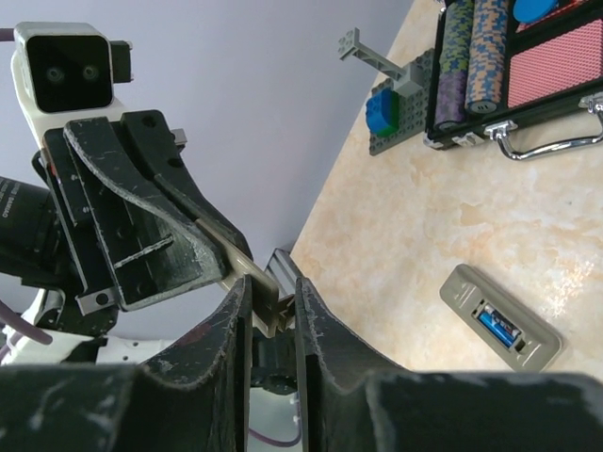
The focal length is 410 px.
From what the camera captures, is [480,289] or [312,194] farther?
[312,194]

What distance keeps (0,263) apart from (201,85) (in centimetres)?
48.2

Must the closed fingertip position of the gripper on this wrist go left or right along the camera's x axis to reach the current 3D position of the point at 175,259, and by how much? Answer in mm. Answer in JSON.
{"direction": "left", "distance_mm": 44}

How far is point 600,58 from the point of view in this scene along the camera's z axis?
386 mm

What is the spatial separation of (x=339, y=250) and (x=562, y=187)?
1.134 feet

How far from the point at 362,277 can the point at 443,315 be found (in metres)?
0.157

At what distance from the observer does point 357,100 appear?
0.778 metres

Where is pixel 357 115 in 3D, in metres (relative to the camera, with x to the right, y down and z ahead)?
(0.108, -0.214, 0.792)

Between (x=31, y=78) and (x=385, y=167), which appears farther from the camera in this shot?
(x=385, y=167)

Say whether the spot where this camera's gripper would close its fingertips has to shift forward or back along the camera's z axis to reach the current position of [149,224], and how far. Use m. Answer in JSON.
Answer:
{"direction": "forward", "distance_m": 0.039}

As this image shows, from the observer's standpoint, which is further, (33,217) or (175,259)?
(33,217)

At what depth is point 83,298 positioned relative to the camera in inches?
7.70

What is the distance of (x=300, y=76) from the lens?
0.720 m

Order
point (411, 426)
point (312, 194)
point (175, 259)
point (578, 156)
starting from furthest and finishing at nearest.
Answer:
point (312, 194)
point (578, 156)
point (175, 259)
point (411, 426)

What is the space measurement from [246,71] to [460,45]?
338mm

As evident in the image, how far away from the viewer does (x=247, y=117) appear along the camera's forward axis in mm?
716

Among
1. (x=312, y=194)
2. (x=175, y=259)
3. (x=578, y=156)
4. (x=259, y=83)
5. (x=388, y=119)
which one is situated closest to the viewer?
(x=175, y=259)

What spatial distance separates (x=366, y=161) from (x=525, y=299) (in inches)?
13.78

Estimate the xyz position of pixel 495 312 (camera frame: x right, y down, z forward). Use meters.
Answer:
(0.192, 0.086, 0.409)

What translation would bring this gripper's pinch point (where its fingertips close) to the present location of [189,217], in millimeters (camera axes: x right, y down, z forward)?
(-38, -25, 23)

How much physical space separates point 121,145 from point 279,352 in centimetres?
40.0

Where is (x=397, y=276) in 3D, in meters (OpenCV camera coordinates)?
(0.130, 0.069, 0.561)

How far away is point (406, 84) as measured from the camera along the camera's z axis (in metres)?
0.592

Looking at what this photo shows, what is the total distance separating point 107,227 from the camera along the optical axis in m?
0.195

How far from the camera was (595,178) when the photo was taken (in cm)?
38.4

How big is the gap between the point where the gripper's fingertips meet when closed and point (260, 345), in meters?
0.416

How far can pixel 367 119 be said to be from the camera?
623 mm
